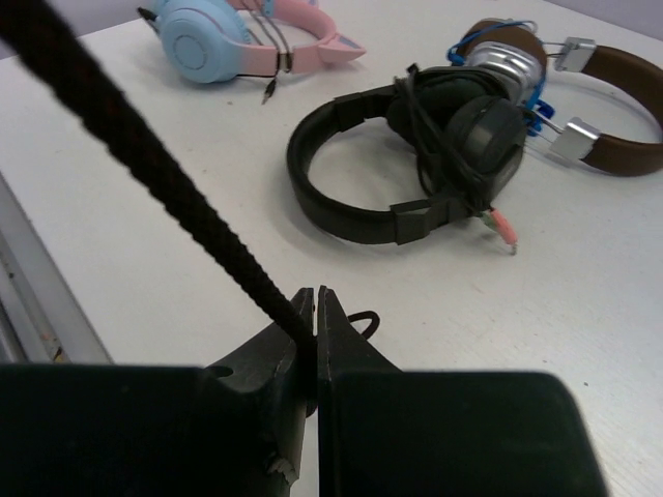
gripper lateral delta to the all-black headphones at (x=478, y=140): right 10.3 centimetres
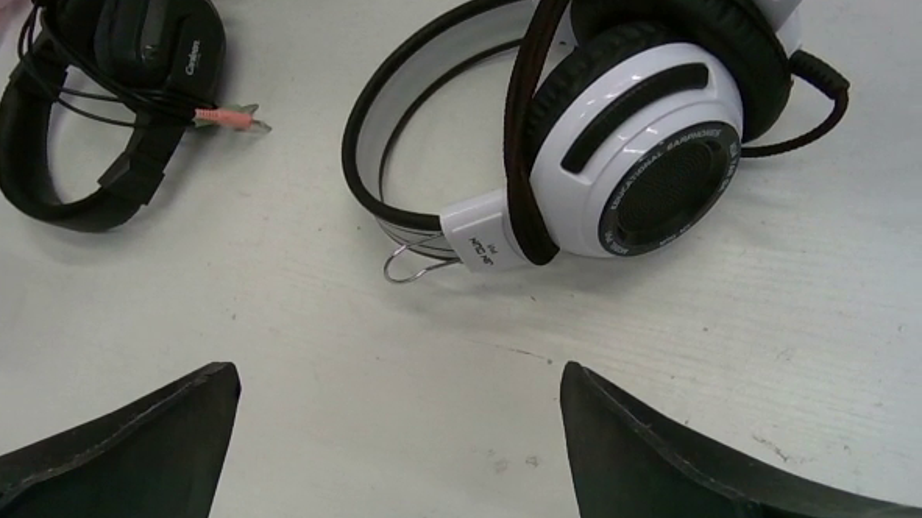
gripper lateral delta to the white headband at (x=390, y=97): left 1.4 centimetres
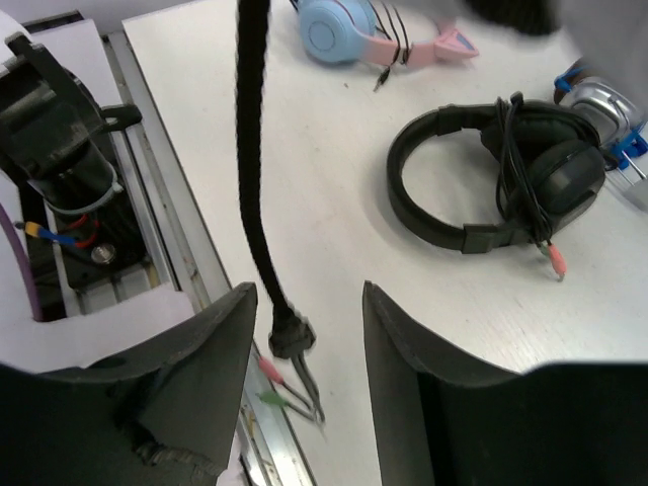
gripper lateral delta to the metal rail at (x=162, y=233): left 15.2 centimetres
